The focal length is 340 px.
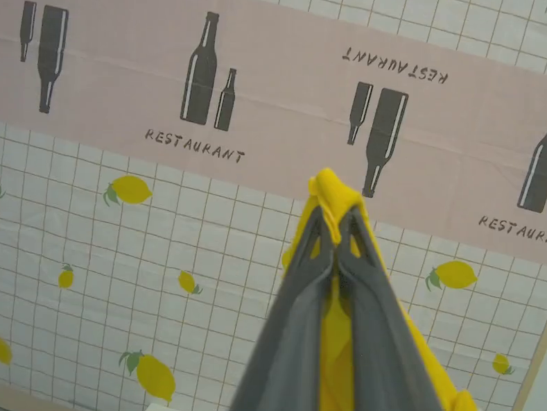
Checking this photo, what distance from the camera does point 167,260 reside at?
656 millimetres

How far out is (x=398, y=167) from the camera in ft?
1.792

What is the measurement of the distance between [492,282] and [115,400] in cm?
76.8

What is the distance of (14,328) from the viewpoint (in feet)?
2.456

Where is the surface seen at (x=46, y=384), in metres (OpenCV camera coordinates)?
(-0.465, 0.370, 0.763)

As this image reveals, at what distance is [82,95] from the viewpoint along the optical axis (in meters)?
0.626

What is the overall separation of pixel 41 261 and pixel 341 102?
25.04 inches

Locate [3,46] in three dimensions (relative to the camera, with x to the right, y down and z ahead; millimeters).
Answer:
(-475, -281, 637)

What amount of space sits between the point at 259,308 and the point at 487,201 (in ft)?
1.451

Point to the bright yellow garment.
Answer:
[335, 194]

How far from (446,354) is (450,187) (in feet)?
1.002

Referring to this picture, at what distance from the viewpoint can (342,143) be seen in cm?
55.7

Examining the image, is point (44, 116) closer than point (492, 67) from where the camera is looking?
No

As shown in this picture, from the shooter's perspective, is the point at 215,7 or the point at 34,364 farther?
the point at 34,364

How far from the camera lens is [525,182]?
510 millimetres

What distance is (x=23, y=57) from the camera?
2.078ft

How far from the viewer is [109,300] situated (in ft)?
2.277

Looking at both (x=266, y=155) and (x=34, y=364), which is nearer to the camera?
(x=266, y=155)

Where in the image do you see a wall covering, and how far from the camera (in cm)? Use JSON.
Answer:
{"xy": [159, 196], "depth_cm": 63.5}
